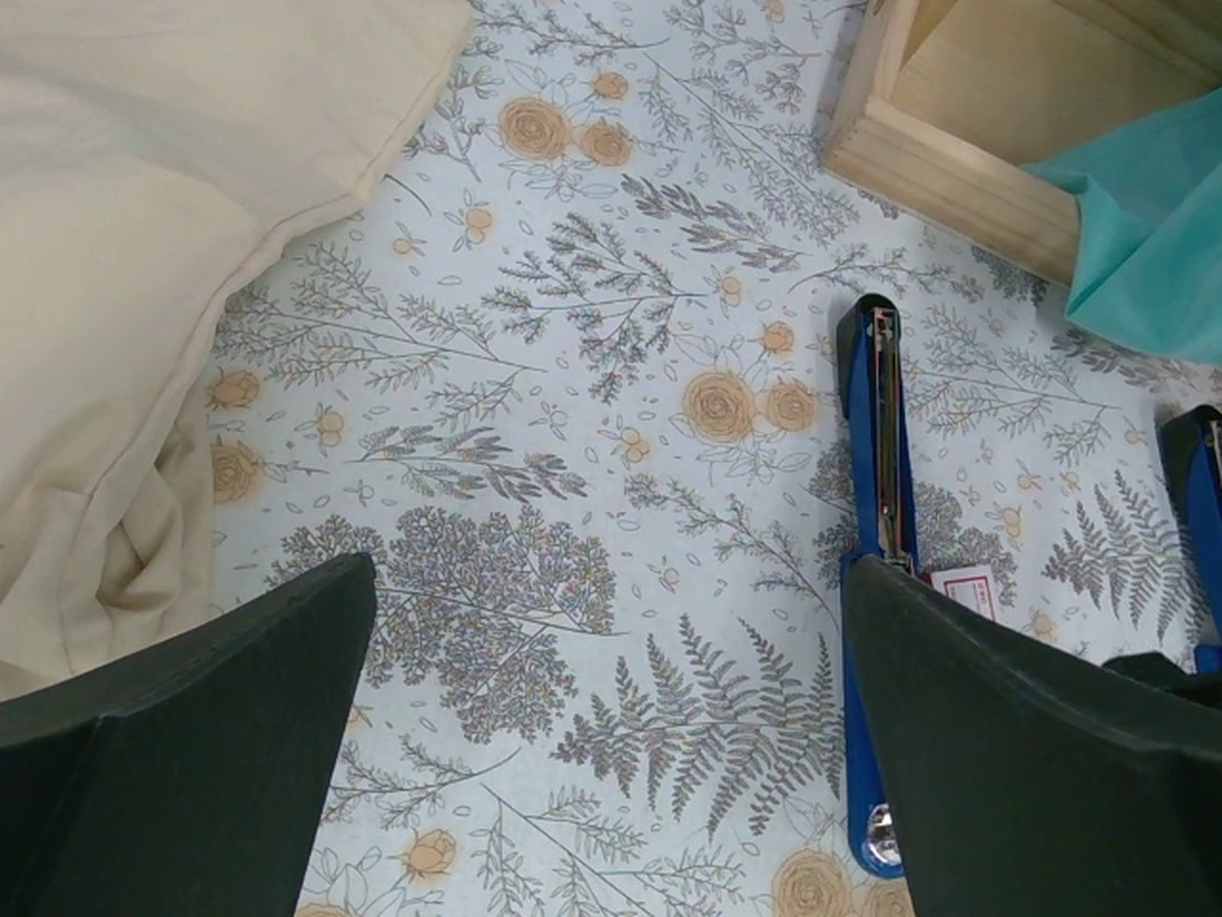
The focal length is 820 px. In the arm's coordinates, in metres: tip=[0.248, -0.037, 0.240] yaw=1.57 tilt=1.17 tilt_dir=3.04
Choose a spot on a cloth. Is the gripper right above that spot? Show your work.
Cloth: at (39, 287)
Where the gripper would land: (493, 653)
Offset right in the picture ~ -0.163 m
Offset up in the picture ~ 0.106 m
Picture right, in the arm's axes = (cos(yaw), sin(yaw)) = (cos(1.57), sin(1.57)) = (0.001, 1.000)
Picture up, in the arm's axes = (-sin(yaw), cos(yaw)) = (-1.000, 0.001)
Move = offset right * picture right + offset up * picture up = -0.163 * (0.001, 1.000) + 0.106 * (-1.000, 0.001) = (-0.106, -0.163) m
Target = tip + move = (0.248, -0.037) + (-0.106, -0.163) = (0.142, -0.200) m
Length of the move = sqrt((-0.106)**2 + (-0.163)**2) = 0.194 m
Lined up (within 0.02 m)? 0.194 >= 0.02, so no
